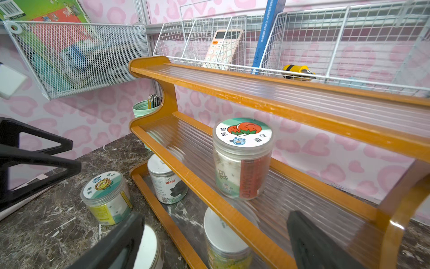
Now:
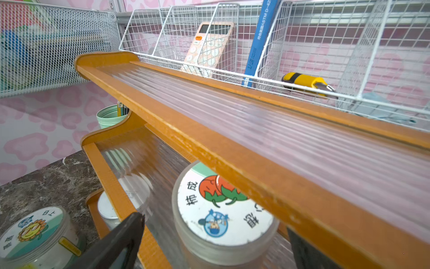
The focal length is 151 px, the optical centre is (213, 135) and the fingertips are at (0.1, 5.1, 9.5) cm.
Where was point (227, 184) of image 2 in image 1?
[244, 128]
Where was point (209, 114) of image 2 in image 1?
[232, 87]
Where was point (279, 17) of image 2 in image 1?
[277, 24]
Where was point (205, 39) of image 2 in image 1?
[222, 43]
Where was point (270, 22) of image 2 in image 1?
[270, 28]
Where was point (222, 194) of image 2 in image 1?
[240, 132]
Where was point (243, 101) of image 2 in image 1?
[253, 81]
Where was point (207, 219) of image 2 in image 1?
[234, 140]
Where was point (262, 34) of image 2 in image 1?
[264, 37]
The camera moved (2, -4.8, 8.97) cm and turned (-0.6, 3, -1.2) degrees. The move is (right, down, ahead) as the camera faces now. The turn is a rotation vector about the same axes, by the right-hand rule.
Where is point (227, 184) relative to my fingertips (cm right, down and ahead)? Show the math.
Same point in image 1: (244, 128)
Lens distortion: small
With the camera's turn undone = (244, 128) rotated by (0.6, -3, 1.2) degrees = (236, 127)
Parallax in y = 127 - 184 = -57 px
Pixels from centre = 127 - 135 = -8 px
Depth = (focal length * move down - pixels from centre * move ahead) / parallax = (151 * (-4.8) - (-8) * 8.97) / (-57) = (-724.8 - (-71.76)) / (-57) = -653.04 / (-57) = 11.5 cm
Right of the camera ≈ 1.1 cm
Down from the camera ≈ 3.5 cm
Offset = (right, down, depth) - fingertips = (1.1, 3.5, 11.5) - (0.1, 5.1, 9.5) = (1.0, -1.6, 2.0) cm
Is that point where the fingertips would close? no
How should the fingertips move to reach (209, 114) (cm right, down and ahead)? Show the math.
Same point in image 1: (232, 87)
Lens distortion: small, but non-square pixels can throw off triangulation
Depth by eye ≈ 11.8 cm
Right of the camera = (x - centre x) * depth / focal length = (209 - 213) * 11.8 / 151 = -0.3 cm
Down from the camera = (y - centre y) * depth / focal length = (114 - 135) * 11.8 / 151 = -1.6 cm
Offset = (right, down, depth) - fingertips = (-0.3, -1.6, 11.8) - (0.1, 5.1, 9.5) = (-0.4, -6.7, 2.3) cm
Is that point where the fingertips would close? no
